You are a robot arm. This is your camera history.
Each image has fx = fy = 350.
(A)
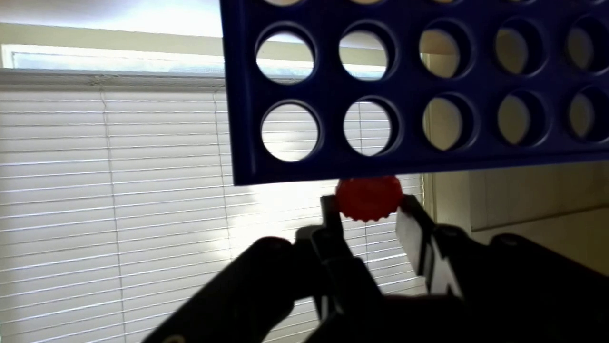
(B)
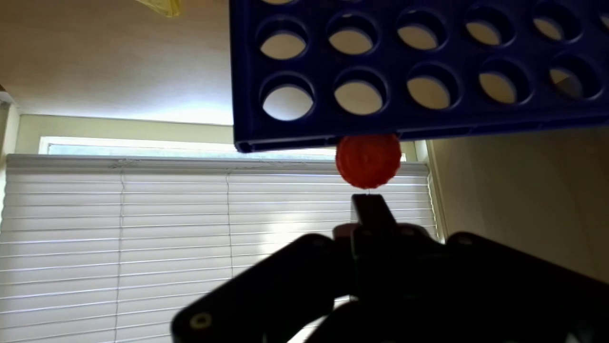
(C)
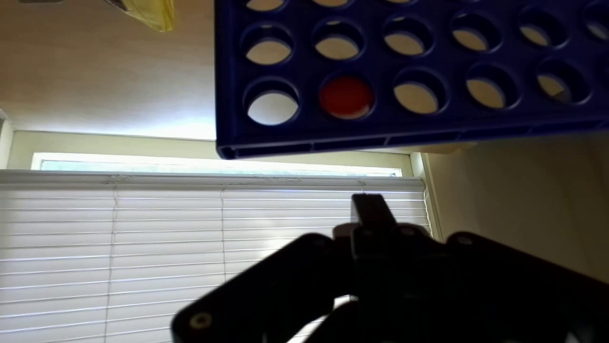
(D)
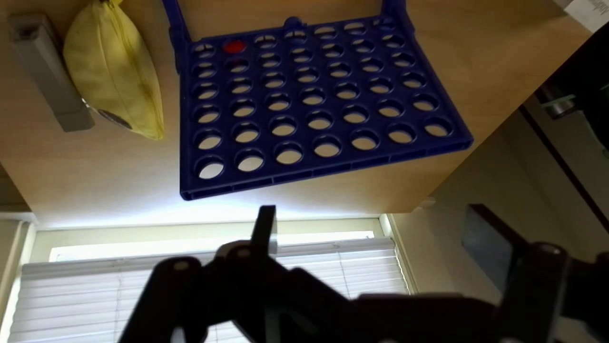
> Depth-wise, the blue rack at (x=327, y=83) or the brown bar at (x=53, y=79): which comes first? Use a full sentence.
In this photo, of the blue rack at (x=327, y=83) and the brown bar at (x=53, y=79), the one closer to the camera is the blue rack.
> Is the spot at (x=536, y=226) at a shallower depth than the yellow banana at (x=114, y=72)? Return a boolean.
false
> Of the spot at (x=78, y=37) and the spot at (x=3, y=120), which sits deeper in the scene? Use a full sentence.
As for the spot at (x=78, y=37) and the spot at (x=3, y=120), the farther away is the spot at (x=3, y=120).
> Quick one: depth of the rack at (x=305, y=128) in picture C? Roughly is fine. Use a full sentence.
The distance from the camera to the rack at (x=305, y=128) in picture C is 15 cm.
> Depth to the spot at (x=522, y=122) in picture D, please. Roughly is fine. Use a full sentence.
The photo places the spot at (x=522, y=122) in picture D at a depth of 123 cm.
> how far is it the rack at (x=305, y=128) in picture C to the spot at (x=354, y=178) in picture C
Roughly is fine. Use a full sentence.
The spot at (x=354, y=178) in picture C lies at a distance from the rack at (x=305, y=128) in picture C of about 68 cm.
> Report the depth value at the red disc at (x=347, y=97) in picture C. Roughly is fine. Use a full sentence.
The z-distance from the camera to the red disc at (x=347, y=97) in picture C is 16 cm.
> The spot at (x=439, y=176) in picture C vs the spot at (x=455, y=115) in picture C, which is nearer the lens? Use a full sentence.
When the spot at (x=439, y=176) in picture C and the spot at (x=455, y=115) in picture C are compared by distance to the camera, the closer is the spot at (x=455, y=115) in picture C.
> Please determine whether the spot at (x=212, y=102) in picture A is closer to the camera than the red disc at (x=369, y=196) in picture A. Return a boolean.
false
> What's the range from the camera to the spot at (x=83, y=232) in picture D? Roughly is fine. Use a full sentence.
The camera sees the spot at (x=83, y=232) in picture D at a depth of 80 cm.
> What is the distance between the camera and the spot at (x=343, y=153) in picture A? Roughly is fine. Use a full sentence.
As far as I can tell, the spot at (x=343, y=153) in picture A is 15 cm from the camera.
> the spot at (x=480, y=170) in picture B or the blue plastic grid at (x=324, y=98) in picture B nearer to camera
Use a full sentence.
Comparing the spot at (x=480, y=170) in picture B and the blue plastic grid at (x=324, y=98) in picture B, the smaller distance from the camera belongs to the blue plastic grid at (x=324, y=98) in picture B.
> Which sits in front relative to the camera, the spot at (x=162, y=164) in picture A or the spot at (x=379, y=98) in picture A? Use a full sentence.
Of the spot at (x=379, y=98) in picture A and the spot at (x=162, y=164) in picture A, the one nearer the lens is the spot at (x=379, y=98) in picture A.
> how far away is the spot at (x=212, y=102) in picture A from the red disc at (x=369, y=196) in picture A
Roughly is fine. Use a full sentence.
The Euclidean distance from the red disc at (x=369, y=196) in picture A to the spot at (x=212, y=102) in picture A measures 61 cm.
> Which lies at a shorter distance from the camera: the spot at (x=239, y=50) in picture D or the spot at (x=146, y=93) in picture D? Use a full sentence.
Comparing the spot at (x=239, y=50) in picture D and the spot at (x=146, y=93) in picture D, the smaller distance from the camera belongs to the spot at (x=239, y=50) in picture D.
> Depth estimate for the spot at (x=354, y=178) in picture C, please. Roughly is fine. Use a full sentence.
Seen from the camera, the spot at (x=354, y=178) in picture C lies at a depth of 82 cm.
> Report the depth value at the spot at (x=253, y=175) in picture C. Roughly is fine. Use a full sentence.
Seen from the camera, the spot at (x=253, y=175) in picture C lies at a depth of 76 cm.
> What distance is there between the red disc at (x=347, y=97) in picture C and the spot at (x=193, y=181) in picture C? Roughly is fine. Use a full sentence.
A string stretched from the red disc at (x=347, y=97) in picture C to the spot at (x=193, y=181) in picture C would measure 61 cm.
